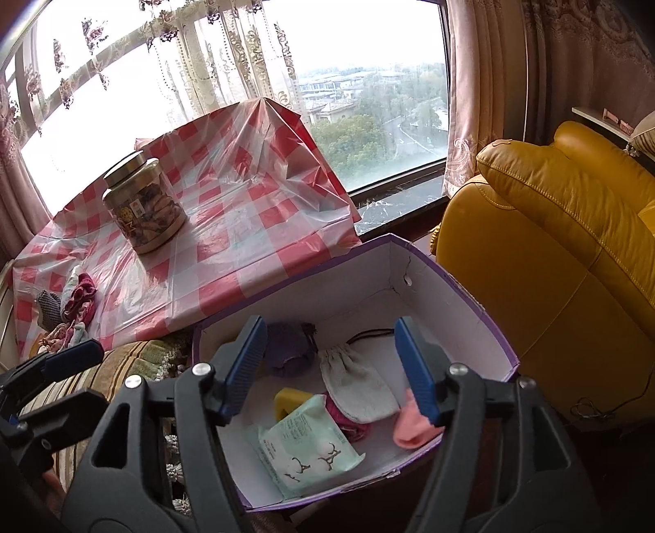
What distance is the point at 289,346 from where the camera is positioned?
316 mm

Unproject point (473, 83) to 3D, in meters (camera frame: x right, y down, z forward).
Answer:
(0.542, -0.655, 0.680)

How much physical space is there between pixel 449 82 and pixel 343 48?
658 millimetres

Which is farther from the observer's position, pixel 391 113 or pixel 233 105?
pixel 391 113

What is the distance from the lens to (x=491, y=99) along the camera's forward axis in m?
0.725

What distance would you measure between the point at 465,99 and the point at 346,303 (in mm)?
939

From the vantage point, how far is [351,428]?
228 mm

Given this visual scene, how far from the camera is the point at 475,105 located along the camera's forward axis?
2.428ft

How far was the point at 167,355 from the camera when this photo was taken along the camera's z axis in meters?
0.236

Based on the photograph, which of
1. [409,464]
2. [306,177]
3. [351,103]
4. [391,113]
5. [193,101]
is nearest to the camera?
[409,464]

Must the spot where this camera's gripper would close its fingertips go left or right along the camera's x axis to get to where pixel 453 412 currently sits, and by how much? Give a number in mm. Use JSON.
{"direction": "right", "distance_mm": 38}

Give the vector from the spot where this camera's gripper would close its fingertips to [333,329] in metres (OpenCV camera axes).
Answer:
(0.003, 0.077, 0.248)

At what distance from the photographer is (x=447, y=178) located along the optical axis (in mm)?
1112

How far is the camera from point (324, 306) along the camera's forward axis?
0.374m

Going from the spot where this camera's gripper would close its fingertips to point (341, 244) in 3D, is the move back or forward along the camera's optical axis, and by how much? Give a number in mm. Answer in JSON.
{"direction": "forward", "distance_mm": 184}

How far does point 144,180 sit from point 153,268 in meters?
0.152

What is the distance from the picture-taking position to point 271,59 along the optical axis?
0.585m

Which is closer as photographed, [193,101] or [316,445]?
[316,445]

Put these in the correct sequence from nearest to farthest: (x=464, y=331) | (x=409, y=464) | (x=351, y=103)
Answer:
(x=409, y=464)
(x=464, y=331)
(x=351, y=103)

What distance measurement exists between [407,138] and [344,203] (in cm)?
112.9

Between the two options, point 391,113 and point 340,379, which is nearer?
point 340,379

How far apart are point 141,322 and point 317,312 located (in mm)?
263

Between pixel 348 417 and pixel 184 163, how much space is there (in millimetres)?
747

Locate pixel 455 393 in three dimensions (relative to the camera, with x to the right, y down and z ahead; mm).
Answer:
(41, 46, 67)

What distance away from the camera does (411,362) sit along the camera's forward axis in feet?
0.304

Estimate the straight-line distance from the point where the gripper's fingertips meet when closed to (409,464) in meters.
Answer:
0.149

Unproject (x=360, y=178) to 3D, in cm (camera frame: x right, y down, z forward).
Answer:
(15.7, -41.2, 129.7)
